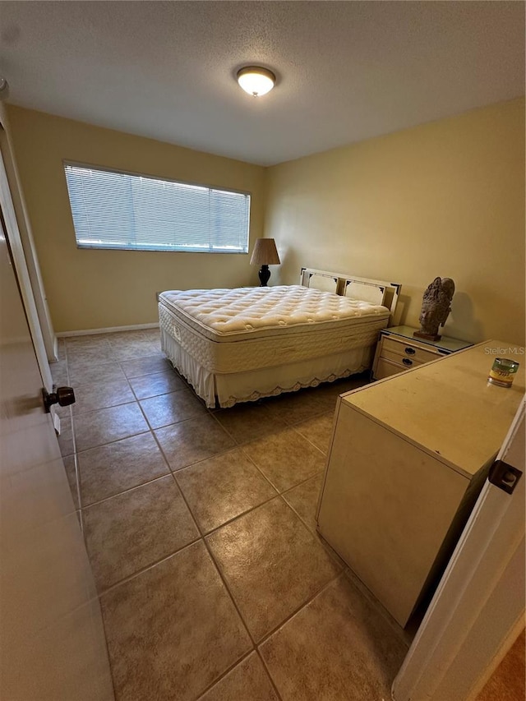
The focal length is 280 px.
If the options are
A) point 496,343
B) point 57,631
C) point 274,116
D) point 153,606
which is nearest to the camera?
point 57,631

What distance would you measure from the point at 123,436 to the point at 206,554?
103 cm

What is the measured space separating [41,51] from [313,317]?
2593 millimetres

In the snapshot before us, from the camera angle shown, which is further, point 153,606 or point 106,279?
point 106,279

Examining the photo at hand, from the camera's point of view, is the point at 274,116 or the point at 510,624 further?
the point at 274,116

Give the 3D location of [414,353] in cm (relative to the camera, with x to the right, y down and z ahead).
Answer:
(132, 3, 244)

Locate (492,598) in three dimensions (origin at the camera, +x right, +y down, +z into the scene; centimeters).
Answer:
(47, 51, 57)

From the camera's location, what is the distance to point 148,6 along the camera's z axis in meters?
1.46

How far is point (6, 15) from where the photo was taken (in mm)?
1533

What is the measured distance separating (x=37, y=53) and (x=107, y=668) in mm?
3287

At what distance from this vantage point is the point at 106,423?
2057mm

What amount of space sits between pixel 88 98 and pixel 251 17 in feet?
5.98

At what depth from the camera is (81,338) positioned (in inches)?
140

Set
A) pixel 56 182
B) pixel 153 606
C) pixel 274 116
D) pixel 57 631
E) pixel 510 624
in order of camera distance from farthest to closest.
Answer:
pixel 56 182 → pixel 274 116 → pixel 153 606 → pixel 510 624 → pixel 57 631

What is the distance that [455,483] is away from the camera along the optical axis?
2.68 ft

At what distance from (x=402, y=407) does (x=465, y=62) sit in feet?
7.11

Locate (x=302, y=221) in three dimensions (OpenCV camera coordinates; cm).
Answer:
(56, -184, 400)

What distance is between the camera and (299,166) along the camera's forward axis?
3859 millimetres

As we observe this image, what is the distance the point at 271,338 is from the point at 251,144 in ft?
8.97

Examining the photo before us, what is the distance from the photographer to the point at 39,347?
2.13 meters

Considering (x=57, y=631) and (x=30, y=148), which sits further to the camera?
(x=30, y=148)

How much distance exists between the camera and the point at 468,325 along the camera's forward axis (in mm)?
2512

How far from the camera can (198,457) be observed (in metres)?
1.79
